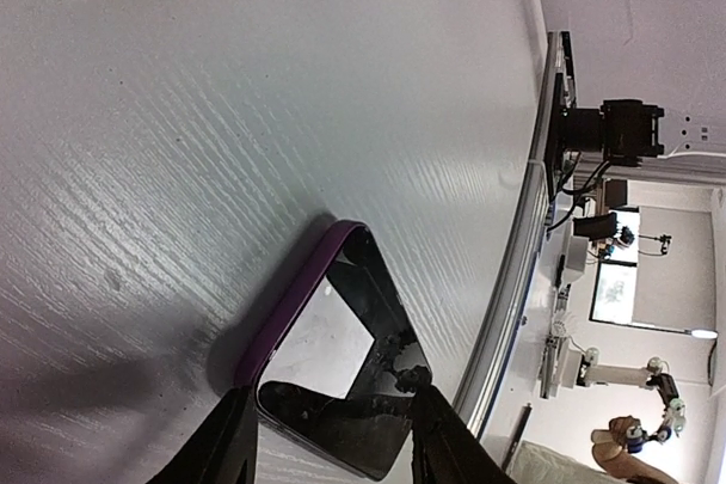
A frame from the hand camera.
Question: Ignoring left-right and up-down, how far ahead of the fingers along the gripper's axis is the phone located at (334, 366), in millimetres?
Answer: ~35 millimetres.

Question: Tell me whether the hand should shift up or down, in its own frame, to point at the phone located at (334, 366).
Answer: Down.

